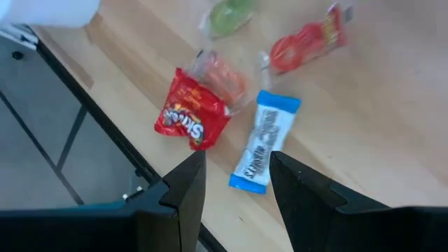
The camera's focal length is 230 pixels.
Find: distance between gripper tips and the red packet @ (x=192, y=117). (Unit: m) Around 0.111 meters
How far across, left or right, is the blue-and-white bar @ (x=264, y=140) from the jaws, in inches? Right: 0.9 inches
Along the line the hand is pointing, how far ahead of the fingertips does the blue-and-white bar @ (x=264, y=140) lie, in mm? Around 72 millimeters
